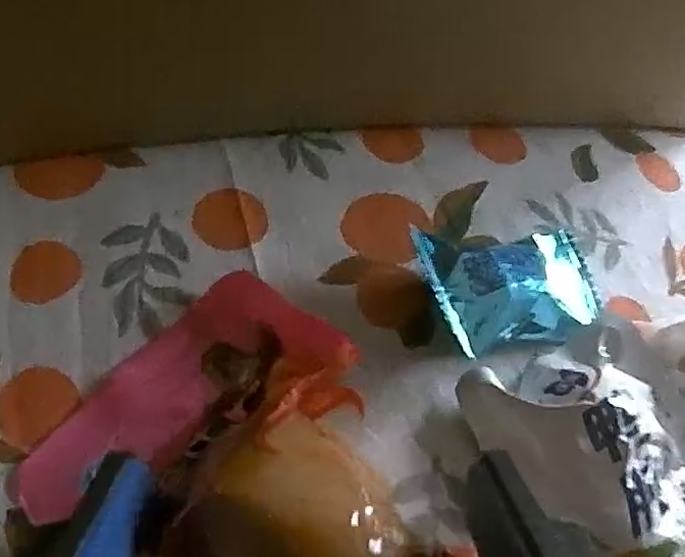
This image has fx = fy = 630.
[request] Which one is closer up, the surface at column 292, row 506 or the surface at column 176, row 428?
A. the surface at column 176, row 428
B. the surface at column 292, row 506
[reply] B
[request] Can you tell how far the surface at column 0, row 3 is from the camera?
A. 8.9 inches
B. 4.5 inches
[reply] B
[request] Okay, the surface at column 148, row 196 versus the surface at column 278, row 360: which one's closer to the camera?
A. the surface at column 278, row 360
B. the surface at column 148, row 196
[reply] A
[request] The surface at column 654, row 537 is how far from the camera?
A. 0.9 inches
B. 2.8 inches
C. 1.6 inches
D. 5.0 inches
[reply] D
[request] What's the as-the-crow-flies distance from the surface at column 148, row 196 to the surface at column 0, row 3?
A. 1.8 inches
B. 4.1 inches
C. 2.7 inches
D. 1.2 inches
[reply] C
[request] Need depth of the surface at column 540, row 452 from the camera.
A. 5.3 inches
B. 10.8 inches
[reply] A
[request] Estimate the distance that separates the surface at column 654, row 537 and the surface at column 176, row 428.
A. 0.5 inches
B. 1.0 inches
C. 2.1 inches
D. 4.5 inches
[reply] D
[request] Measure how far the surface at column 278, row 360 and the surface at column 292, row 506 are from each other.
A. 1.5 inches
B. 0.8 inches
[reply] A
